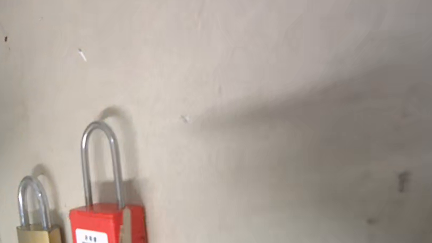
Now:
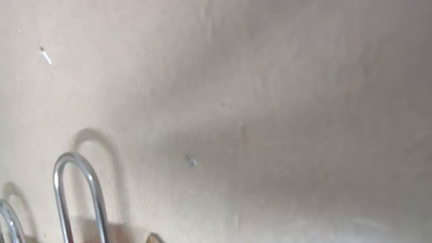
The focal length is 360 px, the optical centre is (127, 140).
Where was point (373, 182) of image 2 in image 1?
[294, 111]
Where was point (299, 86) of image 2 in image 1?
[253, 56]
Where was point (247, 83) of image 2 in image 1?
[222, 58]
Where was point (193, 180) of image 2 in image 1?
[186, 132]
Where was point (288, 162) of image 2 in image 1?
[247, 108]
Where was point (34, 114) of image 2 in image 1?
[68, 102]
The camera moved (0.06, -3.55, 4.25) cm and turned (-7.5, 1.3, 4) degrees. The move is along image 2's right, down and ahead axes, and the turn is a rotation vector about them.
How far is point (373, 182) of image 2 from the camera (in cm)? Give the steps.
Same point in image 1: (294, 111)
Lens distortion: small
With the camera's turn undone = (294, 111) rotated by (7.5, -1.3, -4) degrees = (284, 52)
Shift in y = 52 - 182 = -130 px
Pixels from centre = 52 - 140 = -88 px
Depth = (focal length * move down - pixels from centre * move ahead) / shift = (360 * (-3.55) - (-88) * 4.25) / (-130) = (-1278 - (-374)) / (-130) = -904 / (-130) = 7.0 cm
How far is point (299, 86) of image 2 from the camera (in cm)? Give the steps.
Same point in image 1: (253, 56)
Lens distortion: small, but non-square pixels can throw off triangulation
Depth by eye ~ 7.9 cm
